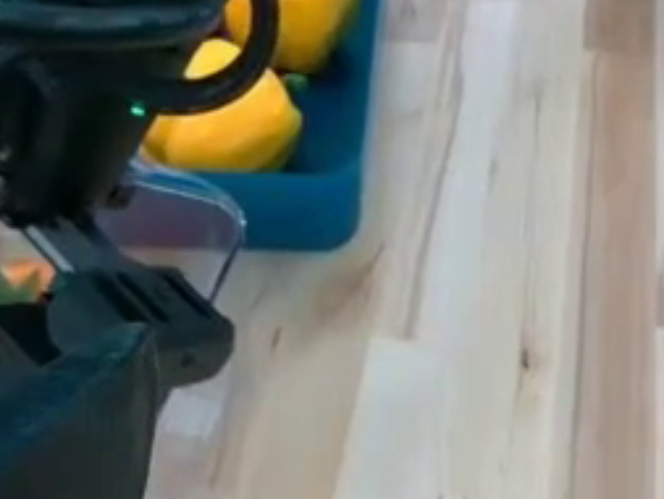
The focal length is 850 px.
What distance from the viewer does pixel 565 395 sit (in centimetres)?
38.2

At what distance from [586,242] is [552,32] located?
0.17m

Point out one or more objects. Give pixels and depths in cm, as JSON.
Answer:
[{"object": "blue basket", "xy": [274, 187], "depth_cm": 39.6}]

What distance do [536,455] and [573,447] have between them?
0.054 feet

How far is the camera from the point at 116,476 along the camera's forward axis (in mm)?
92

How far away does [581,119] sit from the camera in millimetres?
482

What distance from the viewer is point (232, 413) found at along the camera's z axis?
0.39 metres

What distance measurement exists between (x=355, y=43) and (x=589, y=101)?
0.14 metres

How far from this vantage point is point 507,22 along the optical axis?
21.18 inches

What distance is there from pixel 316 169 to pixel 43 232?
22.6 cm

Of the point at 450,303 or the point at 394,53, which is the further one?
the point at 394,53

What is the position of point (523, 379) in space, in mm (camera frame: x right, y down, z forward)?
(87, 59, 388)

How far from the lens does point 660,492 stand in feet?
1.16

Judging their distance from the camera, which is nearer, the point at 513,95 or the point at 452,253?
the point at 452,253

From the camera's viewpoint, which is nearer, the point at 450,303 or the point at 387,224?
the point at 450,303

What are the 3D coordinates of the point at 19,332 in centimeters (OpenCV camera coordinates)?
(-9.7, 2.6, 26.6)

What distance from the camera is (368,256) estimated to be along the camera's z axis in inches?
17.24

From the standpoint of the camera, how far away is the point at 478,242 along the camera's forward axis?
0.44 meters
